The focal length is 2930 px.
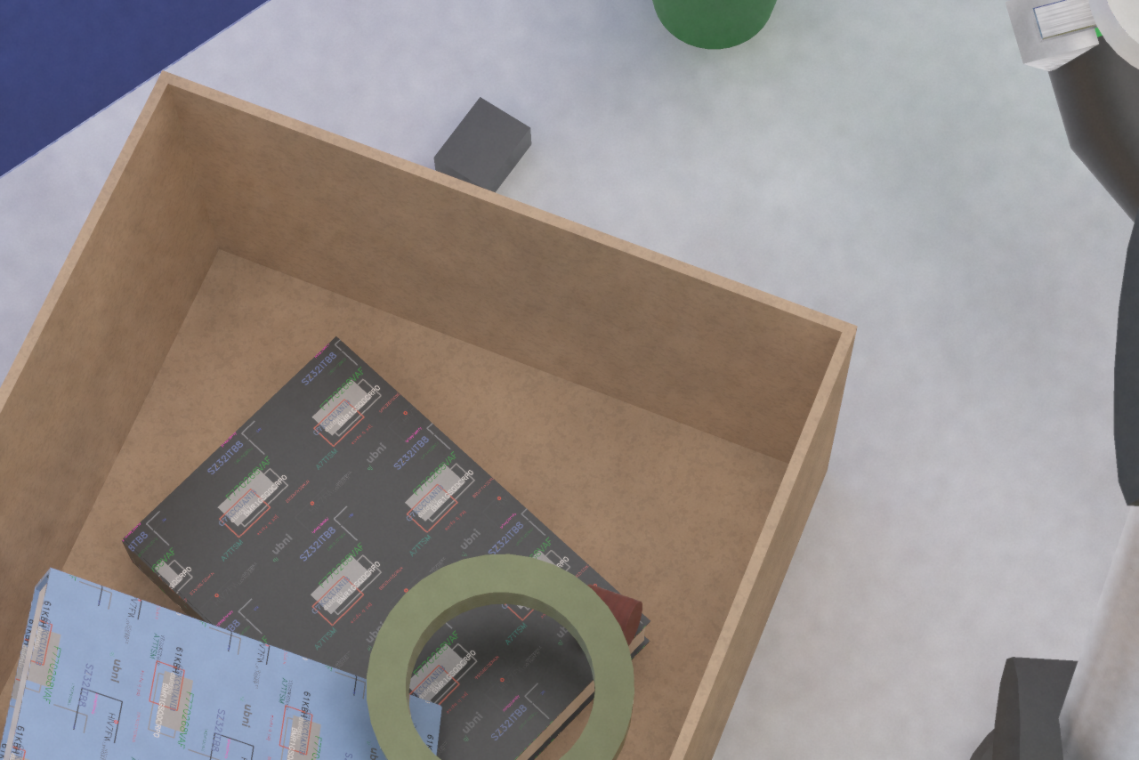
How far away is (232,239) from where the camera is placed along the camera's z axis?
1325mm

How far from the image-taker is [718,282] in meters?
1.153

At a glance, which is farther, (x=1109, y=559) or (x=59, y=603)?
(x=1109, y=559)

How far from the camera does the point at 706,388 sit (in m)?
1.258

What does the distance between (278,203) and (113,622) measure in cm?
20.8

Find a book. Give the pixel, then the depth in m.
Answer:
(355, 540), 1.259 m

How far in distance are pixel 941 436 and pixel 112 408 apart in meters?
0.367

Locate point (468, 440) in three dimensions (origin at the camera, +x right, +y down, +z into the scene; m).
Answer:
(-0.045, 0.027, 1.308)

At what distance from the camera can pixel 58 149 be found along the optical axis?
1.366 meters

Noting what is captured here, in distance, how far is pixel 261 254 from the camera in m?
1.327

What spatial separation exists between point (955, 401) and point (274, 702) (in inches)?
13.56

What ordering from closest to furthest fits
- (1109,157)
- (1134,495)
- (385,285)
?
(1134,495) → (1109,157) → (385,285)

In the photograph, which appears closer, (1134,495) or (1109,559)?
(1134,495)

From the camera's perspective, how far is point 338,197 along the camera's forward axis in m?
1.226

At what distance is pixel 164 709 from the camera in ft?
3.765

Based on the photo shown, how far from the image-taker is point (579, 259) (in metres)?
1.183

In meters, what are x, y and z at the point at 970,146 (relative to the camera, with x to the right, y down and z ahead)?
(0.186, -0.108, 1.360)

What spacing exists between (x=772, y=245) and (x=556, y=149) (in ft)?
0.363
